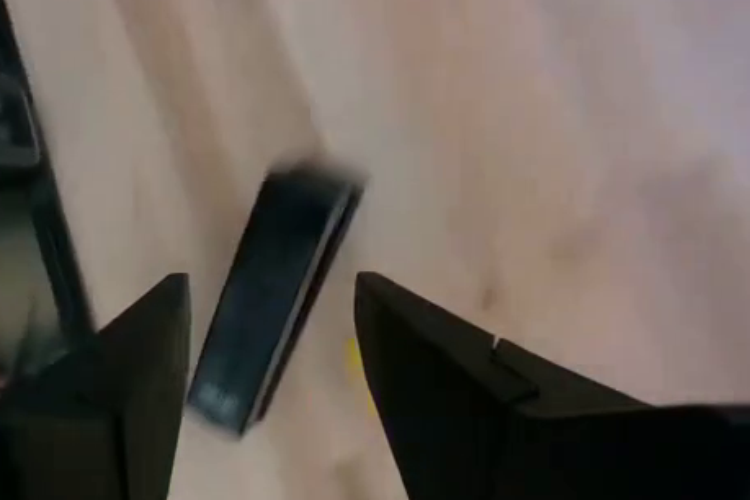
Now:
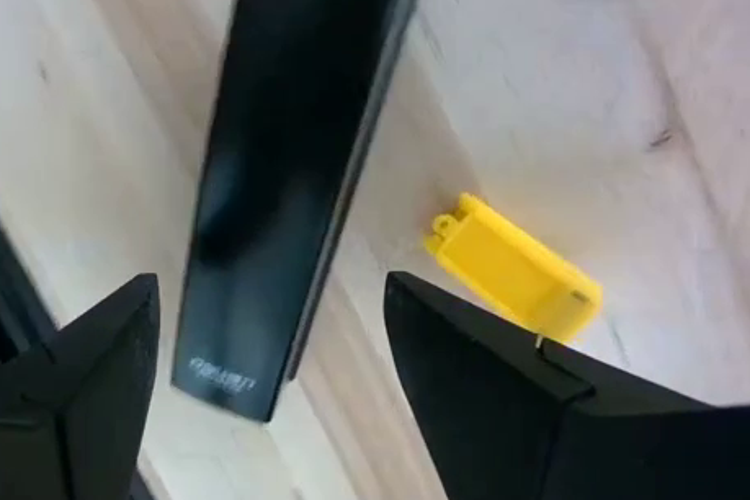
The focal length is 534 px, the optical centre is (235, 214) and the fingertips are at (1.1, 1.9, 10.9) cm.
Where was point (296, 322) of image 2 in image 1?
[266, 366]
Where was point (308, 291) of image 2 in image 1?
[276, 346]
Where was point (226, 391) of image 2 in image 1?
[219, 413]
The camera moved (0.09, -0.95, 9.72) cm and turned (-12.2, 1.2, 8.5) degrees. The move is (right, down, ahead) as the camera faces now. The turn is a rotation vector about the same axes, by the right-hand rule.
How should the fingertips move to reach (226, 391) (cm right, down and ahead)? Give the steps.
In image 1: (219, 413)
Lens distortion: small
Corrected for the turn = (219, 413) rotated by (12.2, -1.2, -8.5) degrees = (229, 293)
Shift in y = 293 - 391 = -98 px
Pixels from centre = 293 - 214 = 79 px
Depth = (focal length * move down - pixels from centre * move ahead) / shift = (534 * (-0.95) - 79 * 9.72) / (-98) = (-507.3 - 767.88) / (-98) = -1275.18 / (-98) = 13.0 cm
Right of the camera = (x - centre x) * depth / focal length = (226 - 235) * 13.0 / 534 = -0.2 cm
Down from the camera = (y - centre y) * depth / focal length = (391 - 214) * 13.0 / 534 = 4.3 cm
Offset = (right, down, depth) - fingertips = (-0.2, 4.3, 13.0) - (1.1, 1.9, 10.9) = (-1.3, 2.4, 2.1) cm
Between the fingers? no
